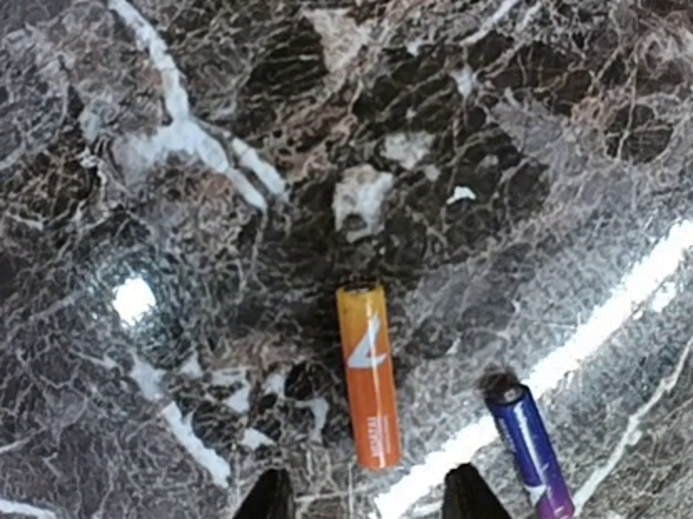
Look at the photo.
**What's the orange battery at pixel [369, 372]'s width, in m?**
About 0.01 meters

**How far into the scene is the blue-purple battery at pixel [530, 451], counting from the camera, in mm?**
About 122 millimeters

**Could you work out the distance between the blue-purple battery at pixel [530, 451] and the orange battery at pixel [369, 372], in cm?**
About 4 centimeters

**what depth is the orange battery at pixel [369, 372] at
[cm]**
About 12 centimeters

